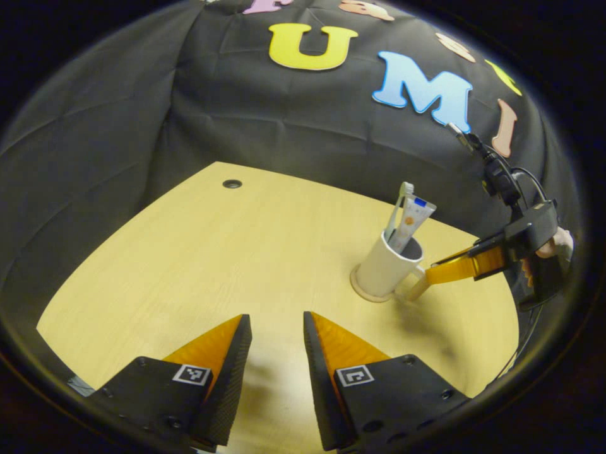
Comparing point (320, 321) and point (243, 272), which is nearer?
point (320, 321)

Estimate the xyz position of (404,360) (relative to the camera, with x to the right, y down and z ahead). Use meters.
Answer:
(0.051, 0.070, 0.066)

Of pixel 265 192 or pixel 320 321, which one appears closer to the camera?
pixel 320 321

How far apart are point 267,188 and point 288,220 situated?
17.3 cm

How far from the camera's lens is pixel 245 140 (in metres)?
0.753

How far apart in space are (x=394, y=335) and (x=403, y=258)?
156 mm

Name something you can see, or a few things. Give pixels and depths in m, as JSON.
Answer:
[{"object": "round wooden coaster", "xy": [362, 292], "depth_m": 0.337}]

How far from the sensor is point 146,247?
302 mm

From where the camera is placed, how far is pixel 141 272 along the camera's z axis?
0.839 feet

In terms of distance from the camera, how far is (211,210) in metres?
0.444

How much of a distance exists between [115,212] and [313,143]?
93.1 cm

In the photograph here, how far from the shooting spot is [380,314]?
0.308 metres

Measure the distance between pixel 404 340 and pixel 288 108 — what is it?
87.6 cm

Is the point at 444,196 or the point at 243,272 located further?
the point at 444,196

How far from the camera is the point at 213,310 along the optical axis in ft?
0.816

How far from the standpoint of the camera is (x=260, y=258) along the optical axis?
360 mm

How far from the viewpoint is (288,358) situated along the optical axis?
0.217 metres

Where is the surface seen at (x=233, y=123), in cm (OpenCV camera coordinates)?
(-28.0, -50.6, 71.9)
